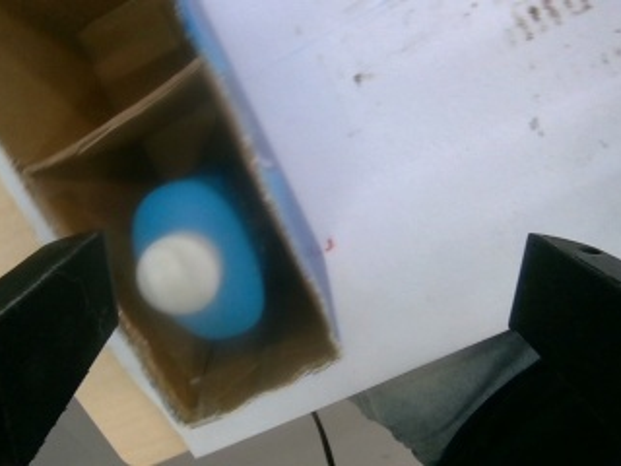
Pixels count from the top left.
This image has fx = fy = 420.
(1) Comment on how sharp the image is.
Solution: It is rather blurry.
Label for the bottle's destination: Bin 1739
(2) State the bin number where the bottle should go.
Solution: Bin 1739
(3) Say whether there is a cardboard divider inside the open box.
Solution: Yes, there is.
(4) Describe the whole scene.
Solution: A camera looks down at an open cardboard box with a divider, and a blue bottle with a white cap sits in one compartment. The box rests on a white, marked surface, with black gripper fingers at the left and right edges. Part of someone's denim-clad leg seems to show near the bottom right.
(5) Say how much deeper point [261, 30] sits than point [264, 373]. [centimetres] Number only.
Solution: 8.8
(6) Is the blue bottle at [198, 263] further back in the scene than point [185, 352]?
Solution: no
